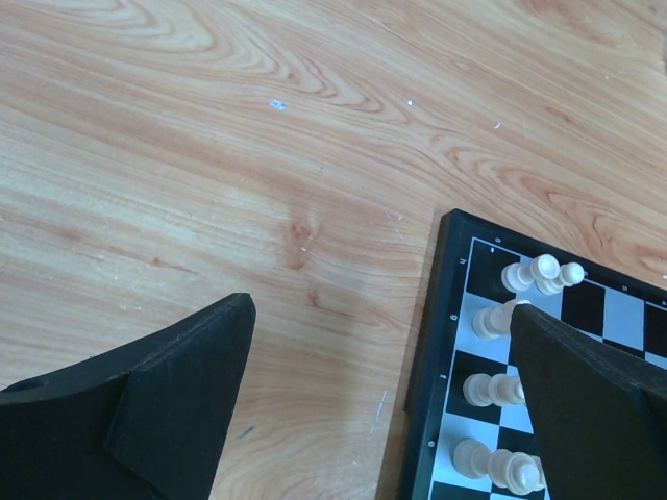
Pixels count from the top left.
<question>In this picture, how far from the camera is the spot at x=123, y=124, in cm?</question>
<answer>around 23.4 cm</answer>
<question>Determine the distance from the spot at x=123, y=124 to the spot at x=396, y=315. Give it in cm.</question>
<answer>around 16.8 cm</answer>
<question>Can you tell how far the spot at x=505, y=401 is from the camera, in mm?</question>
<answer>around 190 mm</answer>
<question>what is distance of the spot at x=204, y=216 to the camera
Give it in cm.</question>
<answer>around 23.1 cm</answer>
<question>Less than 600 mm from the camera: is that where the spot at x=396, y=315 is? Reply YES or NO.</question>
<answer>YES</answer>
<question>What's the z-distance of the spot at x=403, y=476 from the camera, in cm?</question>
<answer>around 20.8 cm</answer>
